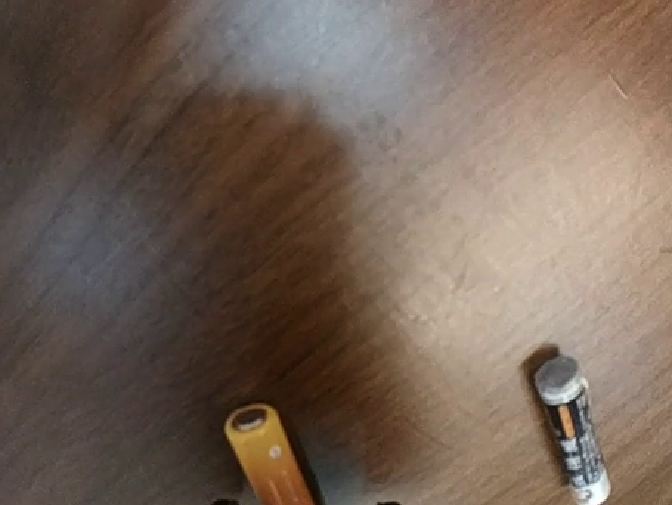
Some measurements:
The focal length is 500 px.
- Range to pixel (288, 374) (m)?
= 0.091
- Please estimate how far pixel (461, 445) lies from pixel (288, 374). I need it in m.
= 0.042
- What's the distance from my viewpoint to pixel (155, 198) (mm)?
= 80
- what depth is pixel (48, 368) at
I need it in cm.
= 8.6
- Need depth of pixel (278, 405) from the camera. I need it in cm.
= 9.3
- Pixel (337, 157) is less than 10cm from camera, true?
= yes
